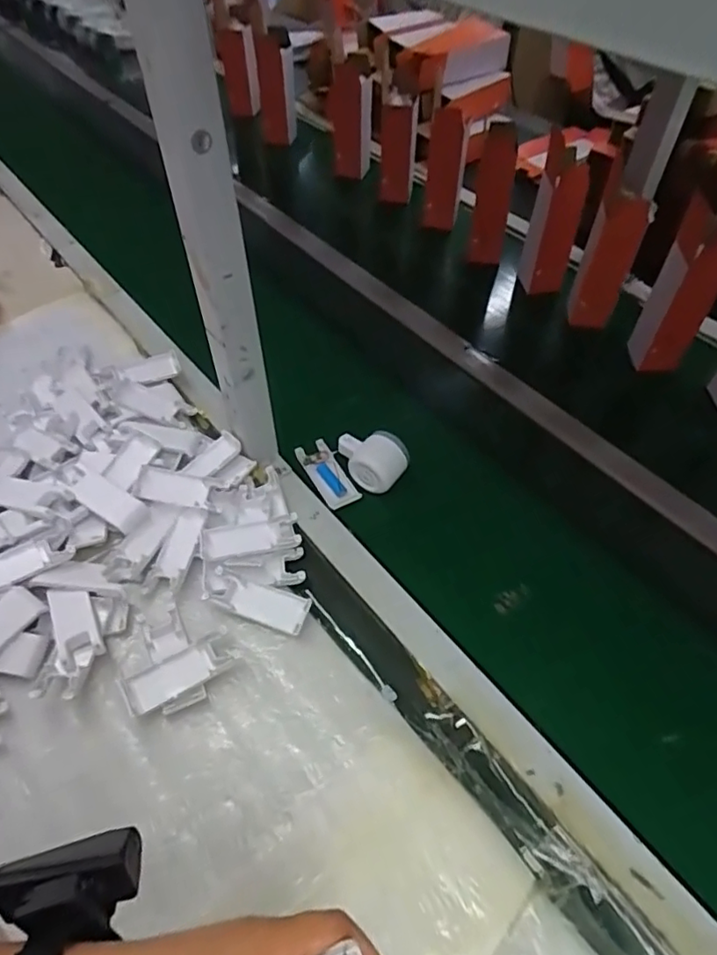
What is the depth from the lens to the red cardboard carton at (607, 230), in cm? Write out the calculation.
Edge pixels: (622, 158), (568, 323)
True size across the line of sight ≈ 25.3 cm
Size in the image = √((622 - 568)² + (323 - 158)²) = 174 px
Focal length ≈ 580 px
Distance = focal length · true size / size in the image = 580 · 25.3 / 174 = 84.3 cm
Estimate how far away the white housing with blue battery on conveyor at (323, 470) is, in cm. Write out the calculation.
Edge pixels: (301, 447), (342, 507)
True size across the line of sight ≈ 8.9 cm
Size in the image = √((342 - 301)² + (507 - 447)²) = 73 px
Distance = focal length · true size / size in the image = 580 · 8.9 / 73 = 70.7 cm
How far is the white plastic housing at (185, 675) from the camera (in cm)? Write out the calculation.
Edge pixels: (130, 711), (233, 657)
True size across the line of sight ≈ 10.8 cm
Size in the image = √((233 - 130)² + (711 - 657)²) = 116 px
Distance = focal length · true size / size in the image = 580 · 10.8 / 116 = 54.0 cm
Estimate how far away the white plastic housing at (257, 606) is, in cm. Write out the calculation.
Edge pixels: (204, 580), (306, 618)
True size across the line of sight ≈ 11.0 cm
Size in the image = √((306 - 204)² + (618 - 580)²) = 109 px
Distance = focal length · true size / size in the image = 580 · 11.0 / 109 = 58.5 cm
